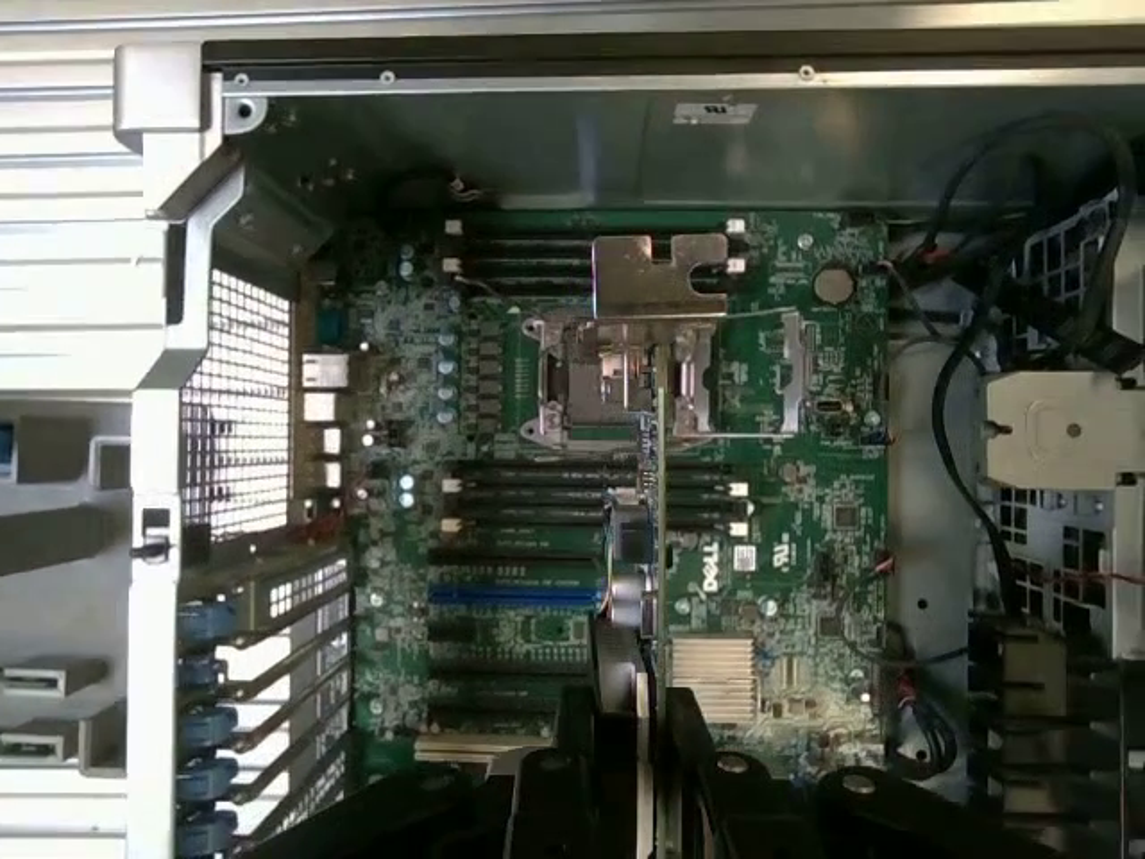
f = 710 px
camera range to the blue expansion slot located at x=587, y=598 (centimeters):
37.6
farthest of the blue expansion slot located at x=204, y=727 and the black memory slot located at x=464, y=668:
black memory slot
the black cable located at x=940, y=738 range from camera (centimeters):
36.7
